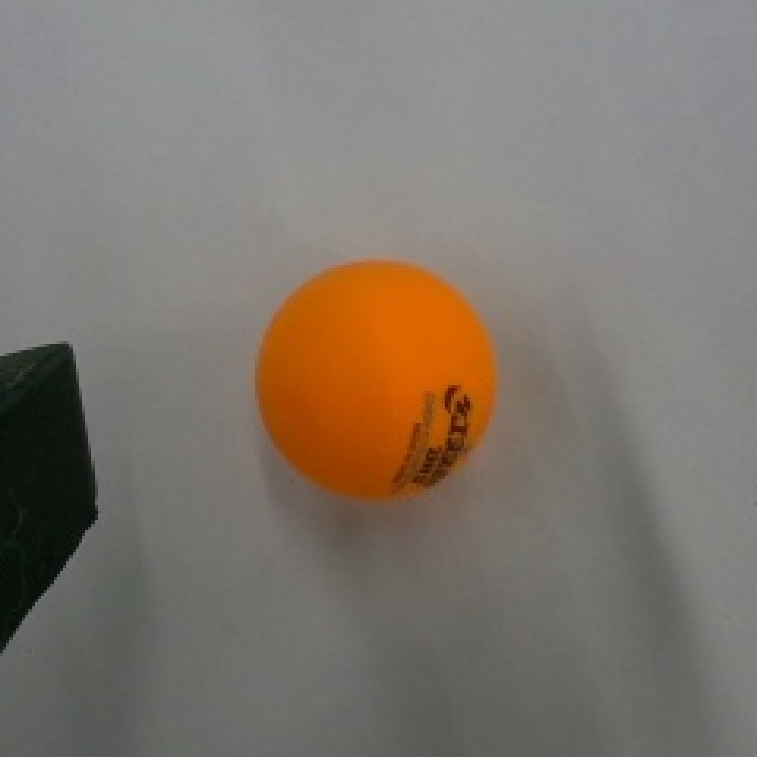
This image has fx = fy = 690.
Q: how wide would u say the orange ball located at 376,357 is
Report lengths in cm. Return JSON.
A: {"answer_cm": 3.7}
